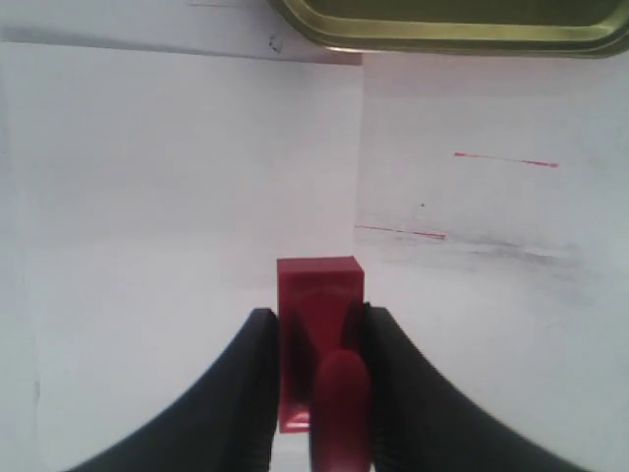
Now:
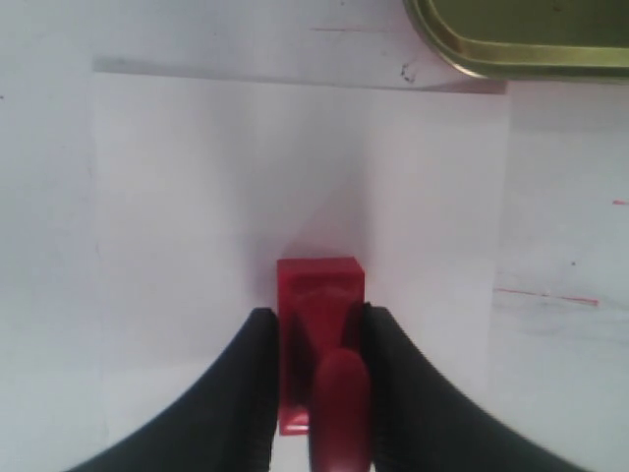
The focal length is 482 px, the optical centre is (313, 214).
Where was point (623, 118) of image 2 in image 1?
[461, 83]
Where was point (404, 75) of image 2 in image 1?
[272, 45]
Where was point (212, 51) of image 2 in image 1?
[104, 24]
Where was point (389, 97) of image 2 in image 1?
[260, 65]
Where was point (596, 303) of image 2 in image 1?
[443, 237]
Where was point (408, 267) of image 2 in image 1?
[284, 208]
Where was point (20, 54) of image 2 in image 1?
out of view
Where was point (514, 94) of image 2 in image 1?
[368, 65]
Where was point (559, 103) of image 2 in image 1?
[406, 71]
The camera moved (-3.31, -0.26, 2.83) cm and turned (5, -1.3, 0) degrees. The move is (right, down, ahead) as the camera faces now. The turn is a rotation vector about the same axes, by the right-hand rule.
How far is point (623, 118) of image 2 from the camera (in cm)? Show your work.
Match in image 1: (461, 83)
Lens distortion: small
Without the rotation = (461, 83) rotated by (-5, 1.3, 0) degrees = (470, 126)
Shift in x = 470 - 623 = -153 px
Pixels from centre = 470 - 313 = 157 px
Depth = (focal length × move right - pixels from centre × move ahead) / shift = (482 × (-3.31) - 157 × 2.83) / (-153) = (-1595.42 - 444.31) / (-153) = -2039.73 / (-153) = 13.3 cm
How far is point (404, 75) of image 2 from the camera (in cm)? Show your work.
Match in image 1: (272, 45)
Lens distortion: small
Without the rotation = (272, 45) rotated by (-5, 1.3, 0) degrees = (284, 91)
Shift in x = 284 - 404 = -120 px
Pixels from centre = 284 - 313 = -29 px
Depth = (focal length × move right - pixels from centre × move ahead) / shift = (482 × (-3.31) - (-29) × 2.83) / (-120) = (-1595.42 - (-82.07)) / (-120) = -1513.35 / (-120) = 12.6 cm
